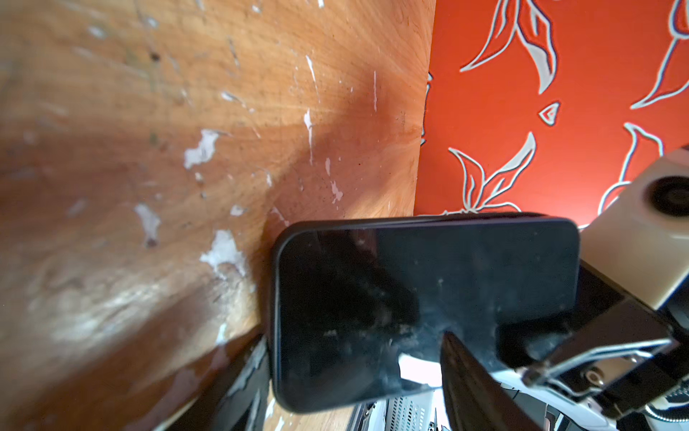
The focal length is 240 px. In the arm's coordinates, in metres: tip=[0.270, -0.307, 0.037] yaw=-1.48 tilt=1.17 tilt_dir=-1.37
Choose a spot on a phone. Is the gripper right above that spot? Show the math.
Phone: pixel (410, 291)
Going straight down, the gripper lands at: (338, 343)
Gap right in the image ≈ 0.021 m
Gap up in the image ≈ 0.015 m
Image right, in the arm's axes = (cos(yaw), sin(yaw)) = (cos(-1.48), sin(-1.48)) = (0.091, -0.996)
Image up, in the arm's axes = (-sin(yaw), cos(yaw)) = (0.996, 0.091)
Move = gap right × image right + gap up × image up = 0.021 × (0.091, -0.996) + 0.015 × (0.996, 0.091) = (0.017, -0.020) m
New position = tip + move = (0.270, -0.307) + (0.017, -0.020) = (0.287, -0.327) m
Distance to move = √(0.017² + (-0.020)²) = 0.026 m
Lined up (within 0.02 m)? 0.026 ≥ 0.02, so no
